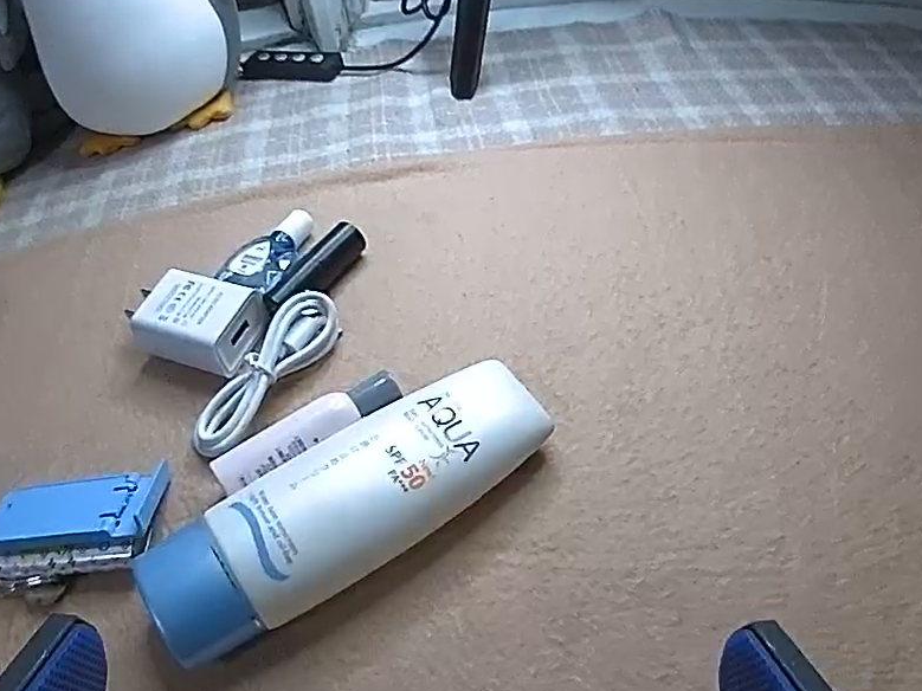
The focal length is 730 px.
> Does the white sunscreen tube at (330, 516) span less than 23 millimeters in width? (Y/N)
N
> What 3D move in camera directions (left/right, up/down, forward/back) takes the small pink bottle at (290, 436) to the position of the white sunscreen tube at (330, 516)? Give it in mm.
17 millimeters right / 23 millimeters down / 30 millimeters back
